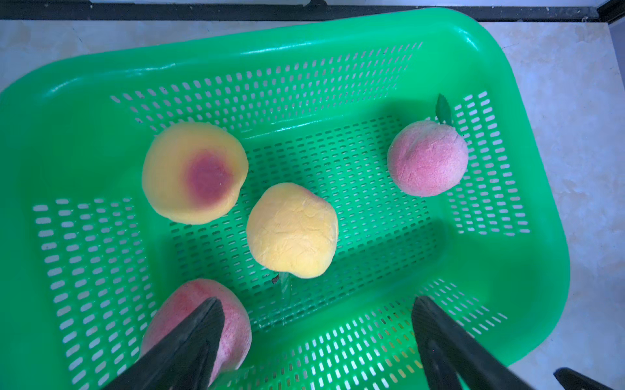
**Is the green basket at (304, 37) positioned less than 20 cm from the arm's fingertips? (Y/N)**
Y

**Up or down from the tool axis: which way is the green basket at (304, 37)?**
up

